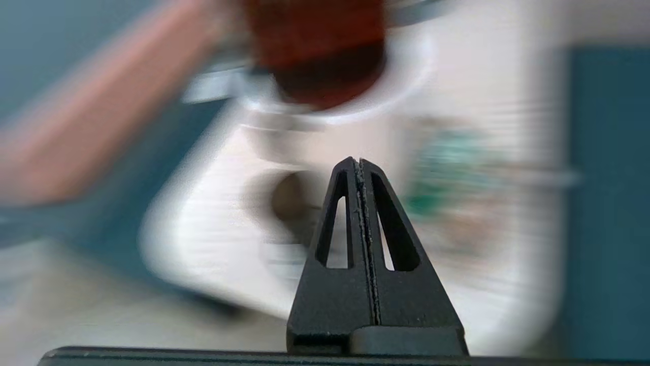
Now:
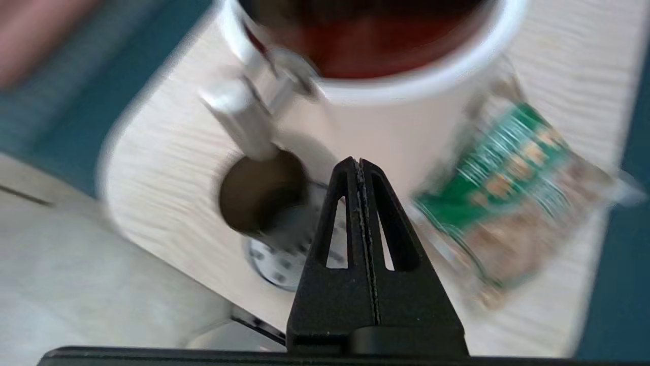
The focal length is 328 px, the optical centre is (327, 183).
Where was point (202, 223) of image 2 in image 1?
[238, 258]
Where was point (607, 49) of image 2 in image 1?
[515, 90]
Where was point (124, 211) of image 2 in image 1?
[175, 260]
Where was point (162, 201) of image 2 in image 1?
[206, 247]
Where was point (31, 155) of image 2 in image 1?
[81, 254]
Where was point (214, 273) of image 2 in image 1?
[251, 292]
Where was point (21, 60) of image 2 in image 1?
[83, 175]
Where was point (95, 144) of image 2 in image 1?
[135, 235]
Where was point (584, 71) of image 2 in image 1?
[503, 106]
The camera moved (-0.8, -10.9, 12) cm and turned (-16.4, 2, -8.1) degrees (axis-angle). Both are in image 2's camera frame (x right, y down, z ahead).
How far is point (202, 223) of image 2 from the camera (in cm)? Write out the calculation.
In image 1: (238, 258)
Lens distortion: small
With the camera's turn undone = (238, 258) rotated by (16.4, -2, 8.1) degrees = (224, 149)
Disparity in y = 149 - 223 = -74 px
Pixels from centre = 149 - 183 = -34 px
Depth = (focal length * move down - pixels from centre * move ahead) / disparity = (328 * (-10.9) - (-34) * 12) / (-74) = (-3575.2 - (-408)) / (-74) = -3167.2 / (-74) = 42.8 cm
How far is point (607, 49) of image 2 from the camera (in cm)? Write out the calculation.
In image 1: (515, 90)
Lens distortion: small
With the camera's turn undone = (515, 90) rotated by (16.4, -2, 8.1) degrees = (541, 12)
Disparity in x = 541 - 607 = -66 px
Pixels from centre = 541 - 327 = 214 px
Depth = (focal length * move right - pixels from centre * move ahead) / disparity = (328 * (-0.8) - 214 * 12) / (-66) = (-262.4 - 2568) / (-66) = -2830.4 / (-66) = 42.9 cm
